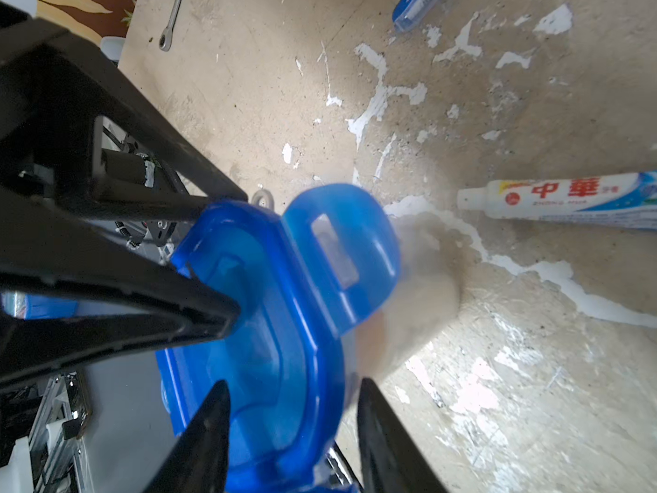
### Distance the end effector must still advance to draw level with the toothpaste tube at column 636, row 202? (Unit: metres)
0.062 metres

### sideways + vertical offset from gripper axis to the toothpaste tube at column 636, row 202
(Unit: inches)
5.8 inches right; 1.3 inches up

